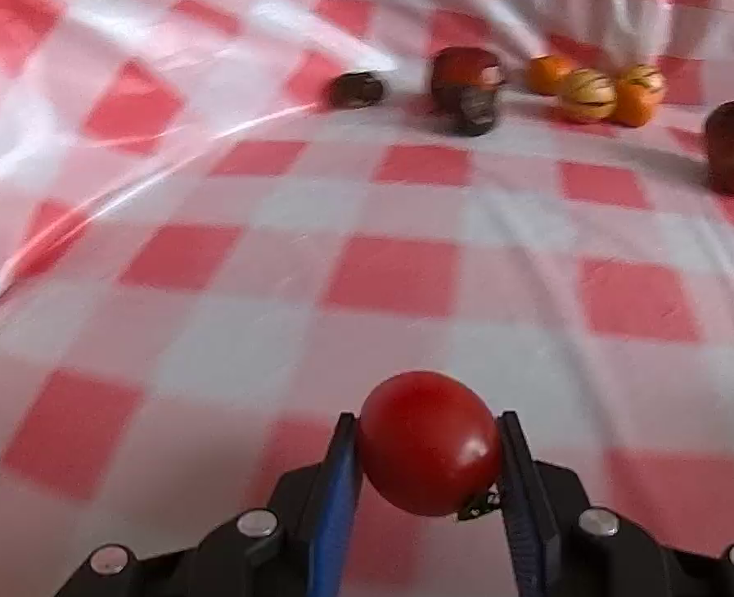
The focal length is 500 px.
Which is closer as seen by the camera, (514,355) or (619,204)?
(514,355)

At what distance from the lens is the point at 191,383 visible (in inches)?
7.29

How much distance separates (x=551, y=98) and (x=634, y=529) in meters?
0.42

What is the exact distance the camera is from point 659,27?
0.36 metres

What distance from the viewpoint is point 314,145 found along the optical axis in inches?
13.24

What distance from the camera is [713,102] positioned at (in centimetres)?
37.9

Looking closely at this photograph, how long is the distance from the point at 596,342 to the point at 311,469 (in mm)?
137

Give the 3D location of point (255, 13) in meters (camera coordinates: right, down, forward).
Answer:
(-0.096, -0.228, 0.355)

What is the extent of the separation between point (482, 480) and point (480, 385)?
0.08 m

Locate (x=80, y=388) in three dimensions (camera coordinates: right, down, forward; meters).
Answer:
(-0.121, 0.037, 0.185)

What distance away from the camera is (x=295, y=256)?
24.0 cm

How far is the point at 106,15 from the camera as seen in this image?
0.831ft

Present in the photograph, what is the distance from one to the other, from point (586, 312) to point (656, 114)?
30.5cm

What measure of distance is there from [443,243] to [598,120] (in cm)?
22.8

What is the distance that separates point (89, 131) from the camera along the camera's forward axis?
270 millimetres

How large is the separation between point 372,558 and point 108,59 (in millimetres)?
308

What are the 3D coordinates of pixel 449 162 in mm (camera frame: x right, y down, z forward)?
(51, -86, 306)

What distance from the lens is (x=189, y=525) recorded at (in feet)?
0.46

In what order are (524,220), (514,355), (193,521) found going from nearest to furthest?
(193,521) < (514,355) < (524,220)

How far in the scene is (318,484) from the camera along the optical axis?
0.298 feet

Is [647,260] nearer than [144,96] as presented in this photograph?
Yes

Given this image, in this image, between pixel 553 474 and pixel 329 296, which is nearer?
pixel 553 474

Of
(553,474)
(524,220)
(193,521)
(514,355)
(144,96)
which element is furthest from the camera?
(144,96)
